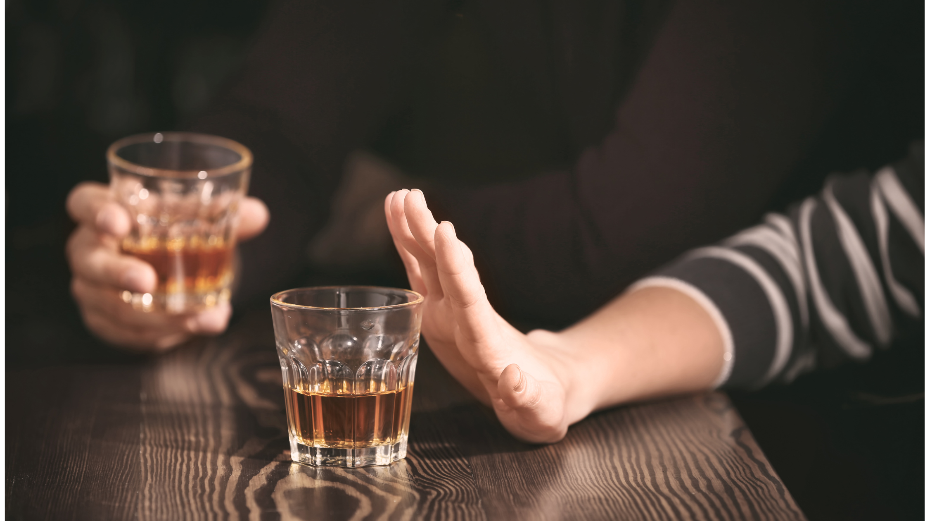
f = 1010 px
- The drinking glass located at [180, 213] — depth in centimeters?
- About 55.1 centimetres.
- Length of the drinking glass located at [180, 213] in centimeters?
- About 9.8 centimetres.
